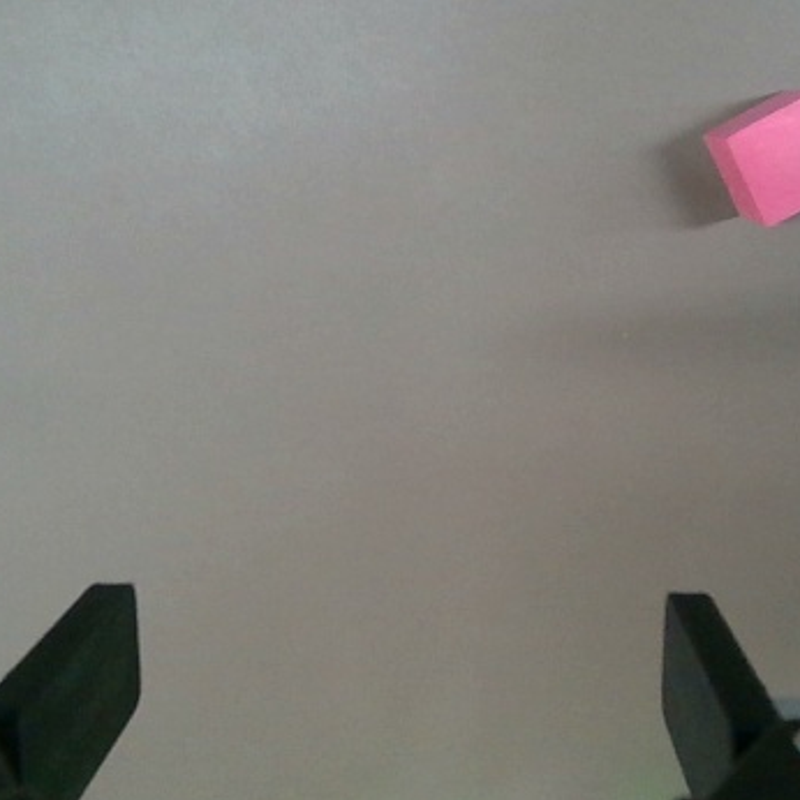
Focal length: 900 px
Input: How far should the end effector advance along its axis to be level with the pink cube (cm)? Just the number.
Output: 36.1
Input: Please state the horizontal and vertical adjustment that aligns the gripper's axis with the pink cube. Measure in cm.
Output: right by 19.6, up by 11.6
